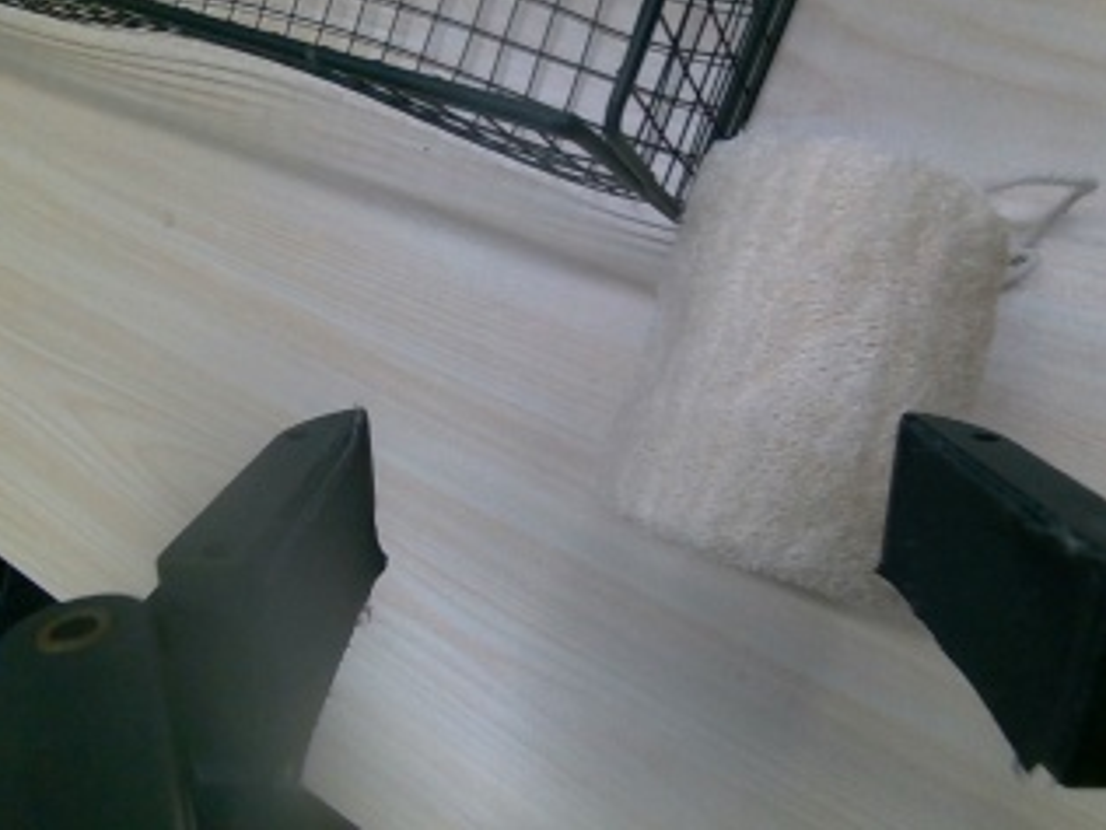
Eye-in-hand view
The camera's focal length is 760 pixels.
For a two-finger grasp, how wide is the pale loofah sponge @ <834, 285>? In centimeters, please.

5.8 centimeters wide.

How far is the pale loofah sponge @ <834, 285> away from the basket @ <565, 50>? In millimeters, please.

121 millimeters or so.

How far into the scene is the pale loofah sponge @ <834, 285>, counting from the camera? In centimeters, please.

12.7 centimeters.

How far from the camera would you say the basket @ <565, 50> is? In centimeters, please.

About 20.8 centimeters.

